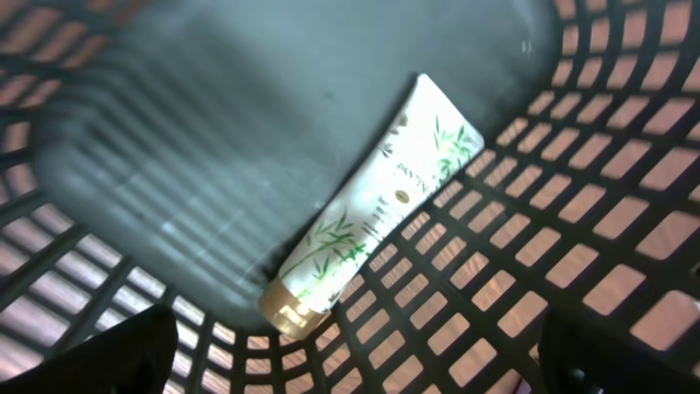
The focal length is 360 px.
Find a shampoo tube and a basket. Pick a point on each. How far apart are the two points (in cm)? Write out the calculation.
Shampoo tube: at (431, 142), depth ≈ 26.4 cm
Basket: at (193, 120), depth ≈ 24.6 cm
Difference in the image plane ≈ 17.0 cm
Depth difference = 26.4 − 24.6 = 1.8 cm
Total distance = √(difference in the image plane² + depth difference²) = √(17.0² + 1.8²) = 17.1 cm
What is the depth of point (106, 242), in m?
0.239
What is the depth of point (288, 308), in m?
0.250
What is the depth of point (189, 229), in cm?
26.6
